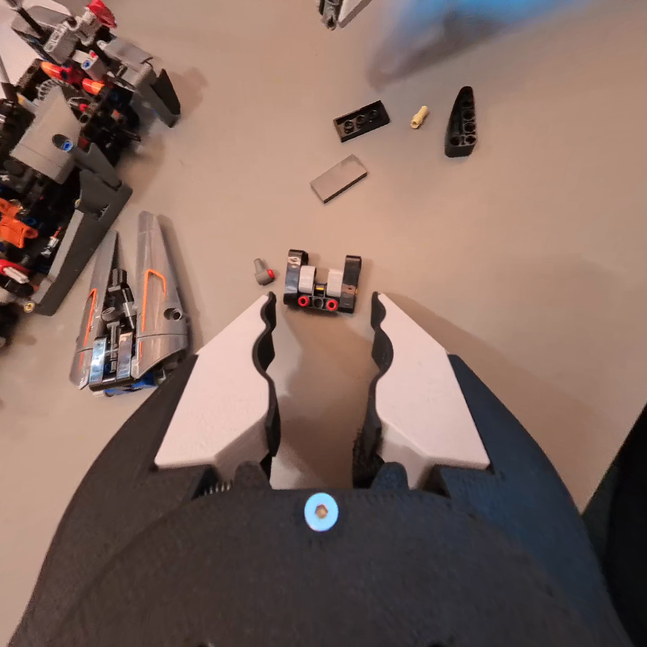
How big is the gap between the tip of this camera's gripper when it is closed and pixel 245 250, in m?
0.06

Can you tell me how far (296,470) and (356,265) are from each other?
114 mm

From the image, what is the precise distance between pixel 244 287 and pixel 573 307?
0.585ft

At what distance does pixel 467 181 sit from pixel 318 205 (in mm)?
88

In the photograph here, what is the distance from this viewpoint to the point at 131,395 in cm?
16.5

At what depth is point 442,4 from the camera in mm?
179

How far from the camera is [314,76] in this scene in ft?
0.60

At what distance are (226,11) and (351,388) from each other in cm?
29.1

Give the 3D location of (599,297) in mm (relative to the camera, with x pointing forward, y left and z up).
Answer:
(137, -139, 13)

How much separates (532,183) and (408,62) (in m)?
0.11

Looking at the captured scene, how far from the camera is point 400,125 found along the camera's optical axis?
6.65 inches

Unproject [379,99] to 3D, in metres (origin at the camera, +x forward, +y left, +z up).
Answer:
(0.174, -0.036, 0.143)

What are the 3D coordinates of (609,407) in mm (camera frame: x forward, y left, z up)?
(129, -135, -40)

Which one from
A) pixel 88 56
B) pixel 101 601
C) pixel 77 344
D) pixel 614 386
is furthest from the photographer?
pixel 88 56

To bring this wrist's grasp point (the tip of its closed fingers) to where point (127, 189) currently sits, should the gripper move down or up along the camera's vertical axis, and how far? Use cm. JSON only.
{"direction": "up", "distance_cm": 7.6}

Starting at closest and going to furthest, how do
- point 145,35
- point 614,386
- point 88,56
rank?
point 614,386 < point 88,56 < point 145,35

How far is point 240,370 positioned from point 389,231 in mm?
119

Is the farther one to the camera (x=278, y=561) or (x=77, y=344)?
(x=77, y=344)

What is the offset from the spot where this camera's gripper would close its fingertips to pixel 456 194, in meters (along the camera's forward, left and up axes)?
(0.005, -0.076, 0.059)

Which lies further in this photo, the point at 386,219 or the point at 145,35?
the point at 145,35

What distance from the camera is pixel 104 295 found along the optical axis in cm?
16.4

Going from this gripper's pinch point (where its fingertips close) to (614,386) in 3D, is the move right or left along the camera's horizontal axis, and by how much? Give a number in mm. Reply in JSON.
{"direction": "right", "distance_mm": 139}

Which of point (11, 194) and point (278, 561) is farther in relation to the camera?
point (11, 194)

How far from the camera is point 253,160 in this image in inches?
7.09

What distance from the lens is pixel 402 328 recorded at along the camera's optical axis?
0.10m

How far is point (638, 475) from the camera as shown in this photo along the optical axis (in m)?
0.13

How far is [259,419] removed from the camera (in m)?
0.07
